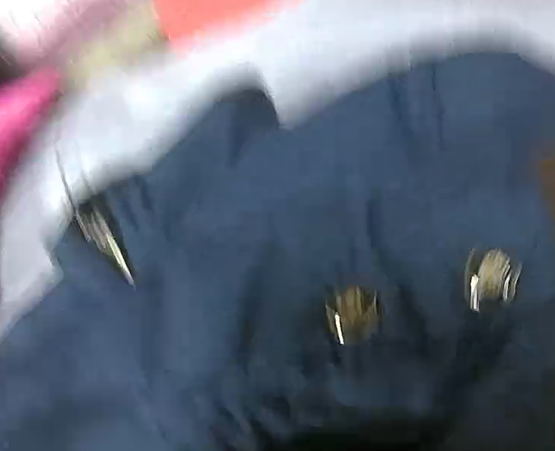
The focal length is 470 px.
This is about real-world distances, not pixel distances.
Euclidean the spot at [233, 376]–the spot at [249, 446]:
23 mm
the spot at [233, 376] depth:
142 mm
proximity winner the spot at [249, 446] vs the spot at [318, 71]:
the spot at [249, 446]
